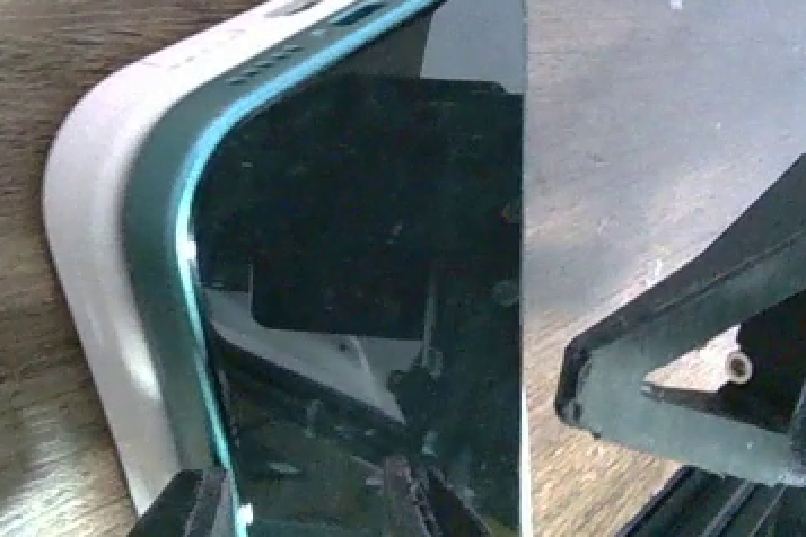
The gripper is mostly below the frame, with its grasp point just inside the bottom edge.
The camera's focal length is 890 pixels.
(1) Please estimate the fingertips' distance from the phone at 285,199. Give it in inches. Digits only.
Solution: 1.4
